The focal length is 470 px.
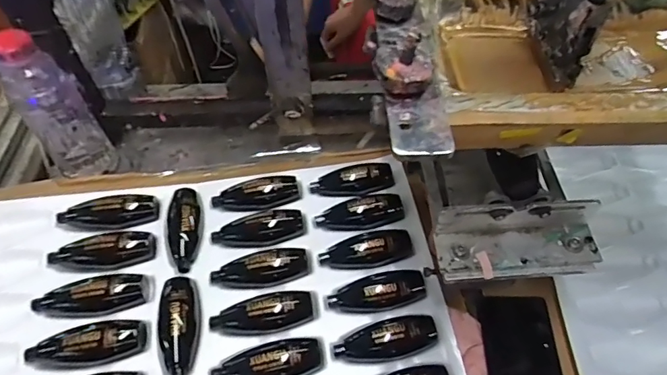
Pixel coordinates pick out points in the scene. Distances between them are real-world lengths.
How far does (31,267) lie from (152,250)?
120mm

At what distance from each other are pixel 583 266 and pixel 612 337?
5.95 inches

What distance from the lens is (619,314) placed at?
0.47 m

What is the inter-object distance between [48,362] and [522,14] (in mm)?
522

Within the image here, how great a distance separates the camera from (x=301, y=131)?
25.44 inches

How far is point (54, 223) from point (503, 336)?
64.1 cm

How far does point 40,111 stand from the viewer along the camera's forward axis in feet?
1.78

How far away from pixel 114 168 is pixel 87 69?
12.9 centimetres

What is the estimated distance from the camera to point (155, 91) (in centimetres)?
76.5

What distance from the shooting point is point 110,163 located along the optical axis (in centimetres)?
64.7

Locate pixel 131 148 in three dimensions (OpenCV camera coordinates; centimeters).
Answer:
(-27.4, -5.4, 67.8)

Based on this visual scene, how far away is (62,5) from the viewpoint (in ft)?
1.83

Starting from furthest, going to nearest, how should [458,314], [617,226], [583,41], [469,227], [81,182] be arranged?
1. [81,182]
2. [617,226]
3. [458,314]
4. [469,227]
5. [583,41]

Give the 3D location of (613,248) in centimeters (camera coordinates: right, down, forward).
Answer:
(34.2, 7.5, 53.3)

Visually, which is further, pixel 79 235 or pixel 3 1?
pixel 79 235

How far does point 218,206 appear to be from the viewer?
0.58 meters

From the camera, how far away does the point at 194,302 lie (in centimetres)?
50.5

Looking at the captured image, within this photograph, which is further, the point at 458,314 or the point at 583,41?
the point at 458,314

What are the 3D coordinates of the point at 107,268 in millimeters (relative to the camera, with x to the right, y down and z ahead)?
(-241, 88, 537)

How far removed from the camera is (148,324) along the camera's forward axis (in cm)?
49.3

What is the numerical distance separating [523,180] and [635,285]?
10.03 inches

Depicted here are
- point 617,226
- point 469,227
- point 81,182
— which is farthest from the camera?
point 81,182

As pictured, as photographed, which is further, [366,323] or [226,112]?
[226,112]
